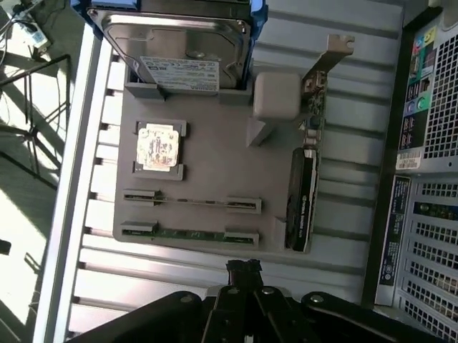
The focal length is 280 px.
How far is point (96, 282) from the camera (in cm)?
31.8
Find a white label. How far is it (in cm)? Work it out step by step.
Pixel: (172, 73)
Edge pixels: (150, 72), (218, 77)
Size in the image = √((218 - 150)² + (77 - 72)²) = 68 px
True size ≈ 6.1 cm
Distance = focal length · true size / size in the image = 280 · 6.1 / 68 = 25.1 cm
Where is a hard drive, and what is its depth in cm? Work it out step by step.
Pixel: (180, 44)
Edge pixels: (113, 46), (250, 46)
Size in the image = 250 - 113 = 137 px
True size ≈ 10.0 cm
Distance = focal length · true size / size in the image = 280 · 10.0 / 137 = 20.4 cm
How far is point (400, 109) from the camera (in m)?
0.306
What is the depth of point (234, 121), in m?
0.315
